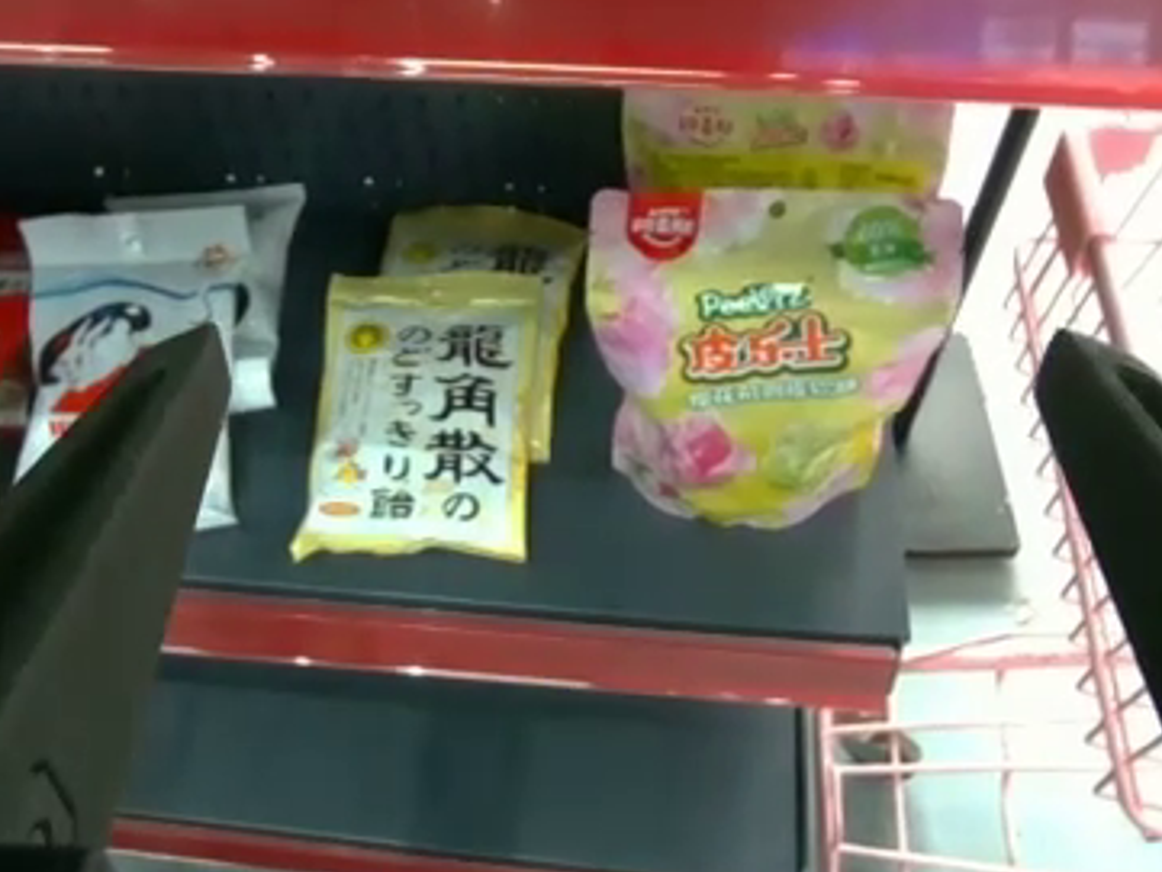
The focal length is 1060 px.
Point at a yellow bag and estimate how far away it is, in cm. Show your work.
Location: (416, 474)
Endpoints: (319, 410), (521, 424)
Size in pixels = sqrt((521 - 319)^2 + (424 - 410)^2) = 202 px
Physical size: about 12.1 cm
Distance from the camera = focal length * physical size / size in pixels = 1060 * 12.1 / 202 = 63.5 cm
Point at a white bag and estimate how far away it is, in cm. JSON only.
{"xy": [133, 271], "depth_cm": 65.2}
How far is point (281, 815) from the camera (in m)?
0.92
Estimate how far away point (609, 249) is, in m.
0.49
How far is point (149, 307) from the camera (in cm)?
64.1
